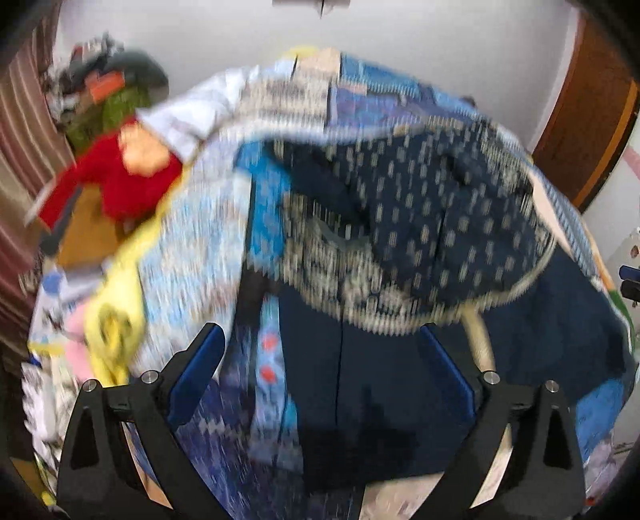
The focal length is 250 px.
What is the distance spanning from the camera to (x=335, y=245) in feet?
1.064

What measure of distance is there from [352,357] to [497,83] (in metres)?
2.107

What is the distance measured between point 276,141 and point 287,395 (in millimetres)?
347

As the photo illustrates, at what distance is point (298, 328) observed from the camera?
243 millimetres

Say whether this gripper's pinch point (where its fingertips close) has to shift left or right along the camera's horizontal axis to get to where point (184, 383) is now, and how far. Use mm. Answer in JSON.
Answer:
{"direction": "left", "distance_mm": 46}

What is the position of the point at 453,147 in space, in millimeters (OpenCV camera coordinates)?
(223, -184, 337)

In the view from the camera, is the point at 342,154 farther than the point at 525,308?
Yes

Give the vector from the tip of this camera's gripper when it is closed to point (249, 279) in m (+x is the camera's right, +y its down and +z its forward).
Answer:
(-0.071, -0.013, 0.107)

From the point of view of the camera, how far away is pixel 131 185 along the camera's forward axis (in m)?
0.320

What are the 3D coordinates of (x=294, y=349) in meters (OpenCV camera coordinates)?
(-0.026, 0.091, 0.230)

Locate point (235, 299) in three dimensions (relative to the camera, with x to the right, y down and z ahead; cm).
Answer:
(-8.0, 4.0, 21.8)

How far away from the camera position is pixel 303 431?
0.189 metres

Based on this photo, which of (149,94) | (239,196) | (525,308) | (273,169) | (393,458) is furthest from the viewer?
(149,94)

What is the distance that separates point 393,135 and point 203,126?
1.299 feet

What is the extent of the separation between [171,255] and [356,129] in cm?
38.6

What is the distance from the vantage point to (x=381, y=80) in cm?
59.7

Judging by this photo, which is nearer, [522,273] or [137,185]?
[522,273]

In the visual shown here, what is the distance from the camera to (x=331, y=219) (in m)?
0.326

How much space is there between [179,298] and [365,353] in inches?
7.35

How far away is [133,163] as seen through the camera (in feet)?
1.069

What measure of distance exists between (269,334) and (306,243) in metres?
0.122

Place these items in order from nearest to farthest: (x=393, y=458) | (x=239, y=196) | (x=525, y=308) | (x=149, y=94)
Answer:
(x=393, y=458) → (x=525, y=308) → (x=239, y=196) → (x=149, y=94)

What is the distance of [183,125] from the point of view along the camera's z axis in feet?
1.366

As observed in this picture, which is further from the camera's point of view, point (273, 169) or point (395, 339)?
point (273, 169)

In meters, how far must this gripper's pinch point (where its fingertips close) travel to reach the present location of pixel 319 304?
0.135

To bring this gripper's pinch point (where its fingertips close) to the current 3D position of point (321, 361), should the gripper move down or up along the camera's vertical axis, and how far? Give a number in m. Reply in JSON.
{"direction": "down", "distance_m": 0.067}

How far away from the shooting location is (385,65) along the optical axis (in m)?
1.147
